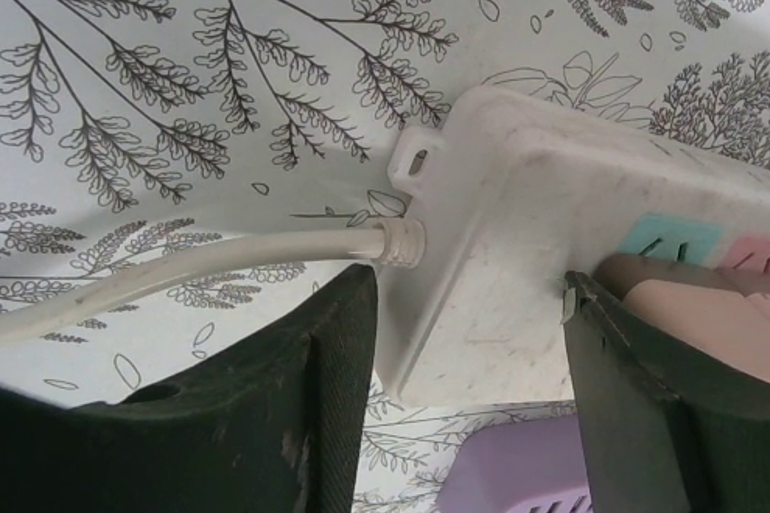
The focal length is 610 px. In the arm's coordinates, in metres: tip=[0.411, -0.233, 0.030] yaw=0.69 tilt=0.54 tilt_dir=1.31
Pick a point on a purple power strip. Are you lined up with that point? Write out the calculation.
Purple power strip: pixel (515, 506)
Where the gripper would land: (467, 279)
Error right in the image: about 0.015 m
Error up in the image: about -0.099 m
Image right, in the arm's axes = (cos(yaw), sin(yaw)) = (cos(0.69), sin(0.69)) = (0.771, 0.637)
Image up, in the arm's axes = (-sin(yaw), cos(yaw)) = (-0.637, 0.771)
Move = error right * image right + error up * image up = 0.015 * (0.771, 0.637) + (-0.099) * (-0.637, 0.771) = (0.075, -0.067) m
Target = tip + move = (0.411, -0.233) + (0.075, -0.067) = (0.486, -0.300) m
Length of the move = sqrt(0.075^2 + (-0.067)^2) = 0.101 m
Lined up (within 0.02 m)? 0.101 >= 0.02, so no
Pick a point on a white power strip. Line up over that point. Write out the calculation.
White power strip: pixel (528, 190)
Where the gripper would land: (467, 279)
Error right in the image: about 0.008 m
Error up in the image: about 0.031 m
Image right, in the arm's axes = (cos(yaw), sin(yaw)) = (cos(0.69), sin(0.69)) = (0.771, 0.637)
Image up, in the arm's axes = (-sin(yaw), cos(yaw)) = (-0.637, 0.771)
Move = error right * image right + error up * image up = 0.008 * (0.771, 0.637) + 0.031 * (-0.637, 0.771) = (-0.014, 0.029) m
Target = tip + move = (0.411, -0.233) + (-0.014, 0.029) = (0.397, -0.204) m
Length of the move = sqrt((-0.014)^2 + 0.029^2) = 0.032 m
Already lined up (within 0.02 m)? 0.032 >= 0.02, so no
